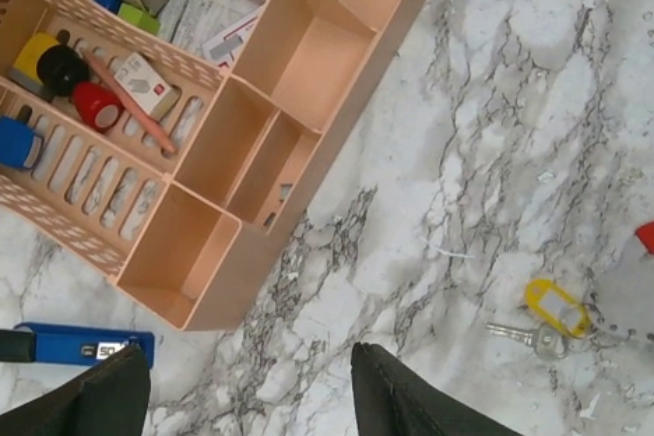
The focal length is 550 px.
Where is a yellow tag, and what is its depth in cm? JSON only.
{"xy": [548, 301], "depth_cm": 36.6}
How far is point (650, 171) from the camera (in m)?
0.351
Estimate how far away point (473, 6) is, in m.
0.395
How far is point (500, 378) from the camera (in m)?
0.372
